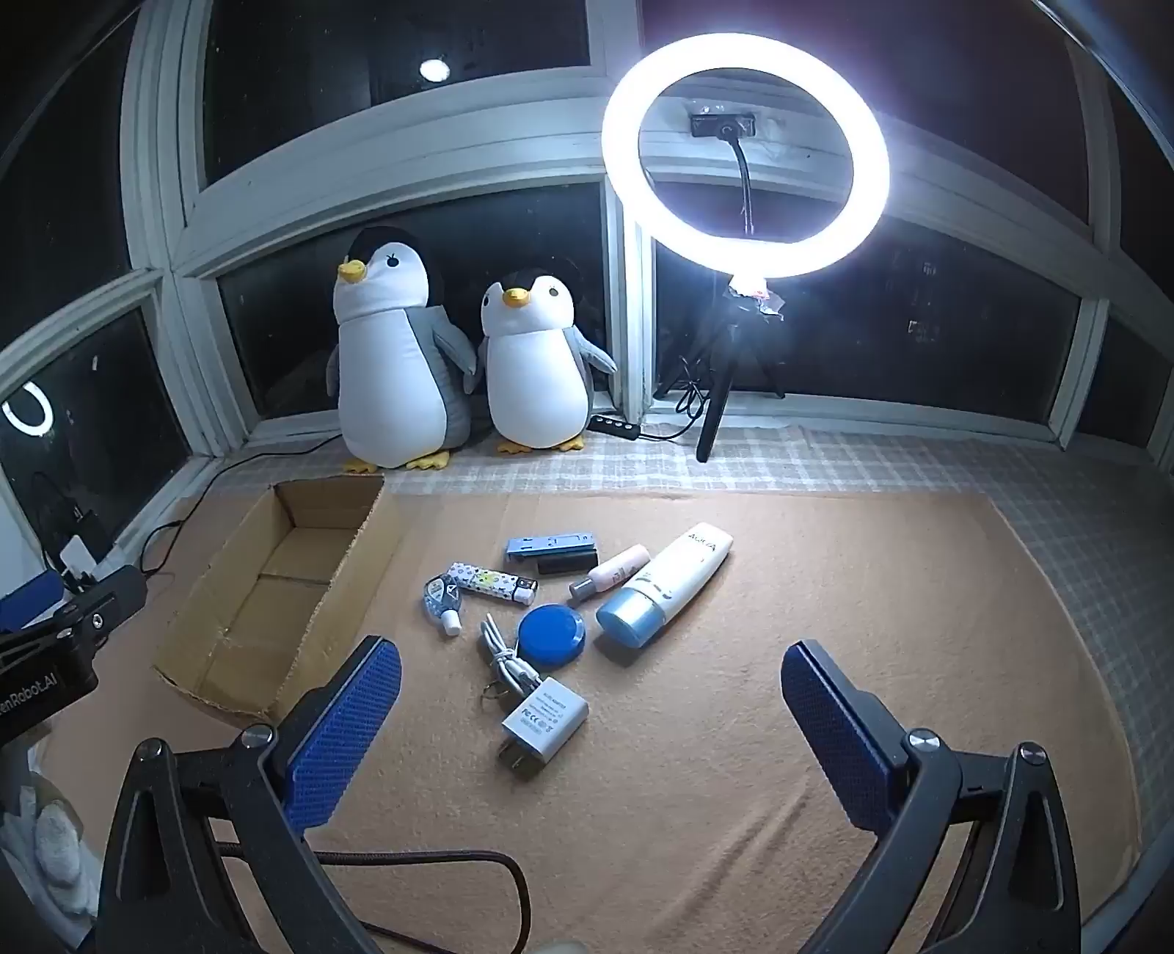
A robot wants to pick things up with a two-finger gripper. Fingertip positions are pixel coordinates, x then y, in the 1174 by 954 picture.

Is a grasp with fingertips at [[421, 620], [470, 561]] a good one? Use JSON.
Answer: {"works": true}

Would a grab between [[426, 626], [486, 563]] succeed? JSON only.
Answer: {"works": true}

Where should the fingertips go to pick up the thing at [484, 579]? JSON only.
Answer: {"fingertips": [[442, 642], [487, 566]]}

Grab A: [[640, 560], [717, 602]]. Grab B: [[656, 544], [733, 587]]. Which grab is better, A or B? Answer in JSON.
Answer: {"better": "B", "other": "blocked"}

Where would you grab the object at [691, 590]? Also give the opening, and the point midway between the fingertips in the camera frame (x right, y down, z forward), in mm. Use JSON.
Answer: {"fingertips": [[621, 583], [693, 624]], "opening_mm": 70, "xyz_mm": [53, 73, 349]}

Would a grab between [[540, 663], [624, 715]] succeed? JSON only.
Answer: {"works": false, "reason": "slips"}

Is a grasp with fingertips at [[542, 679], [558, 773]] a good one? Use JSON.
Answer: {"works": false, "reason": "blocked"}

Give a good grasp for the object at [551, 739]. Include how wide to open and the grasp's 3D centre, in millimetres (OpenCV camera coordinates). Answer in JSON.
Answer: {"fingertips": [[514, 759], [581, 692]], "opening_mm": 66, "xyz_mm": [-26, 141, 274]}

